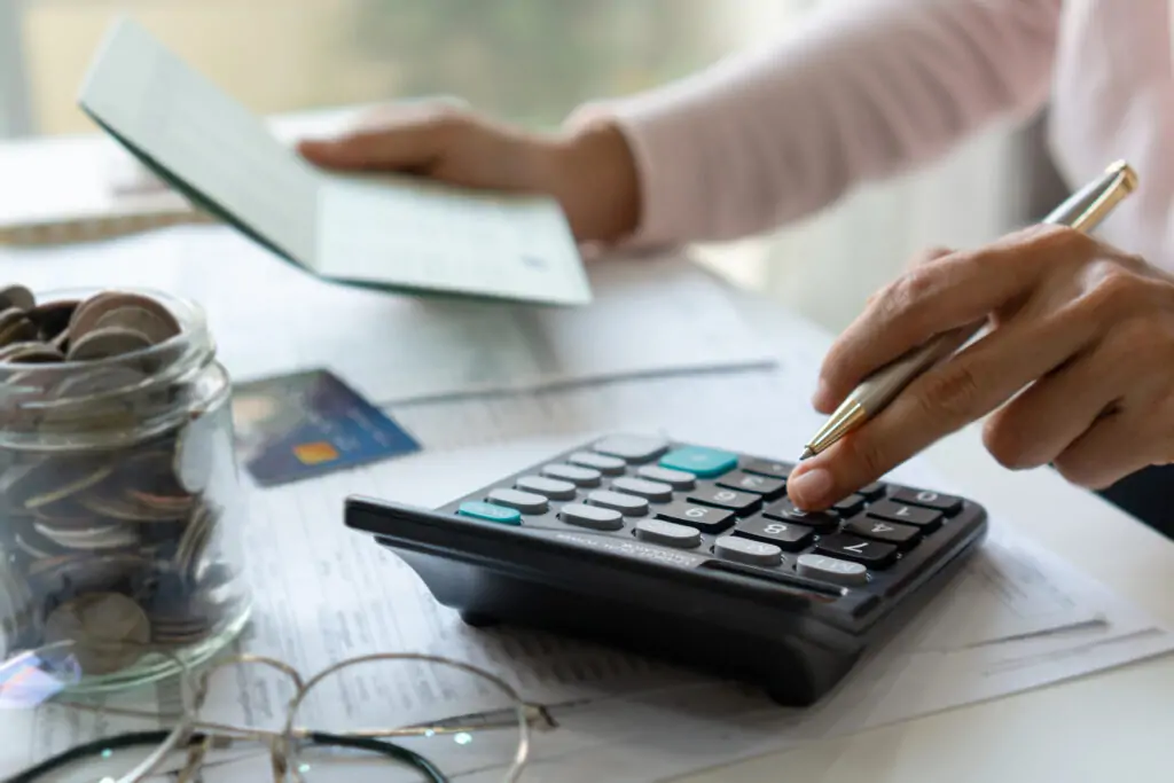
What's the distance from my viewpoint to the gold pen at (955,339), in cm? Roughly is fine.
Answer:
52cm
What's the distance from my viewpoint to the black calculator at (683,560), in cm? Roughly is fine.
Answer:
45cm
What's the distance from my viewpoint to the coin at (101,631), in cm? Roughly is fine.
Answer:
47cm
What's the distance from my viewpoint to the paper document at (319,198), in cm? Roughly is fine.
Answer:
72cm
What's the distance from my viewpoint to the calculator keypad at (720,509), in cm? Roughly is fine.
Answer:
49cm
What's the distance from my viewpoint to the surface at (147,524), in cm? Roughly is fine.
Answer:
47cm
